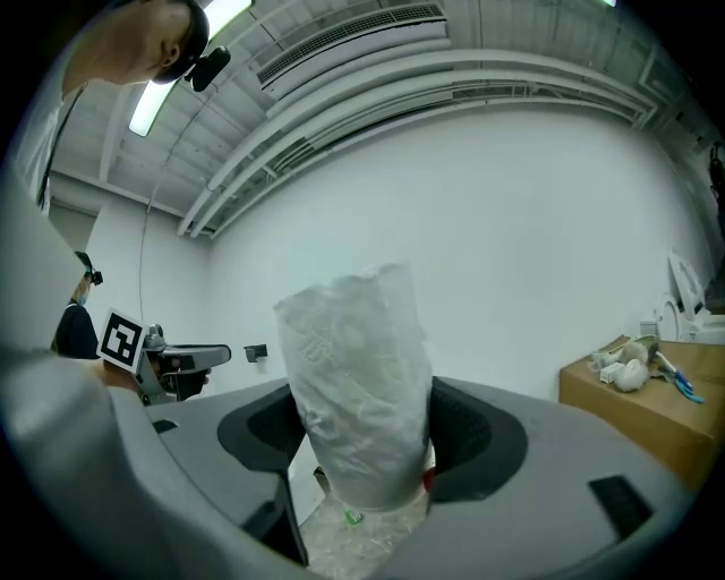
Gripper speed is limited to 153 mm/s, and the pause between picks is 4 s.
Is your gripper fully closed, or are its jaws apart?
Jaws apart, around an item.

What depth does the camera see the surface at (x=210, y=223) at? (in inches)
73.2 in

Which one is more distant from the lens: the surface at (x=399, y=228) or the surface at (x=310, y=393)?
the surface at (x=399, y=228)

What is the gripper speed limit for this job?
The gripper speed limit is 153 mm/s.

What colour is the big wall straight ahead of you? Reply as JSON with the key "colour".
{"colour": "white"}

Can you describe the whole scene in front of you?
I'm in a plain white room with pipes and a vent along the ceiling, and my gripper has a whitish, wrinkled, plastic-looking item between its jaws. On the right is a brown box with a few small items on top. On the left are two people, and another gripper device with a black-and-white square marker.

